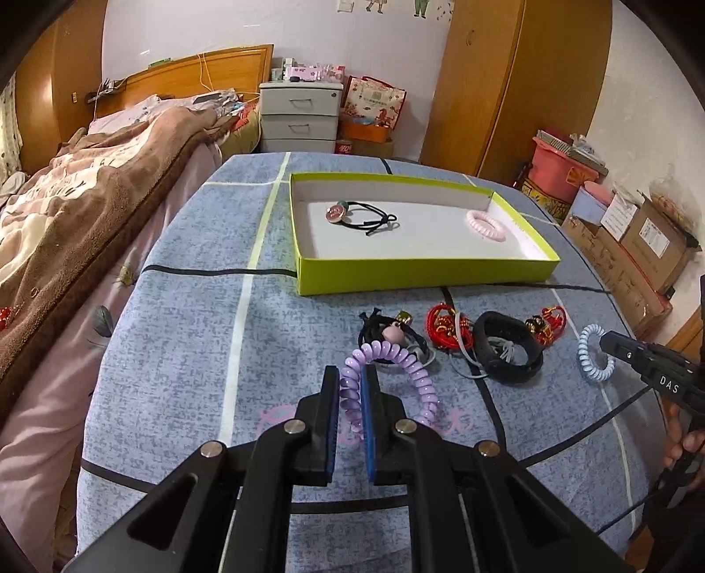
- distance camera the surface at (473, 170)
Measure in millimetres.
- Roughly 1009 mm
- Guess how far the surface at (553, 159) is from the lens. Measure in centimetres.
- Roughly 73.5 cm
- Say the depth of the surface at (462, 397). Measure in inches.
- Roughly 6.0 in
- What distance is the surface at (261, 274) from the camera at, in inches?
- Roughly 7.9 in
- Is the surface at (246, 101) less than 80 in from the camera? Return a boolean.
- True
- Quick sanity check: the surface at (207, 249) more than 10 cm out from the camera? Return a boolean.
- True
